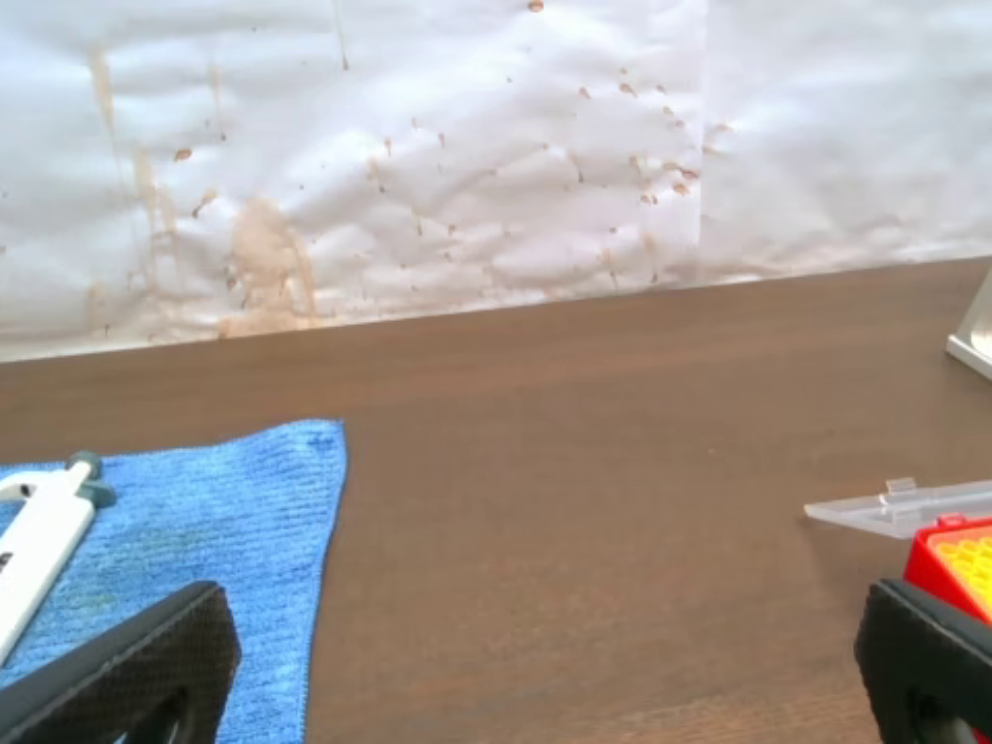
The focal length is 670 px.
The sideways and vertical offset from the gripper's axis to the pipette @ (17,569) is 25.8cm left and 15.4cm down.
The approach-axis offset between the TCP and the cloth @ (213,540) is 19.7cm.
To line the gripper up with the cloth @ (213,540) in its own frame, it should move 18.1cm left and 16.4cm down.
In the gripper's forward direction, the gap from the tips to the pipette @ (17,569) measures 15.8cm.
